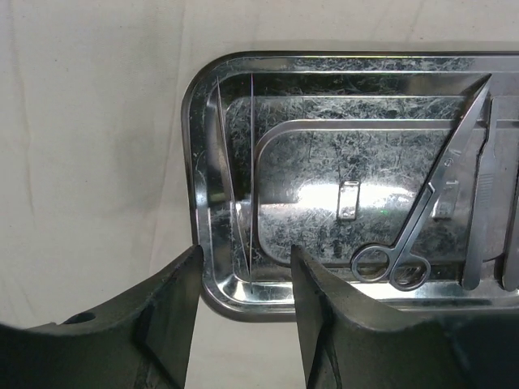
Is the steel tray located at (193, 138) further left than the gripper is?

Yes.

Along the gripper's forward direction, how far do the fingertips have left to the steel tray located at (193, 138)?

0.056 m.

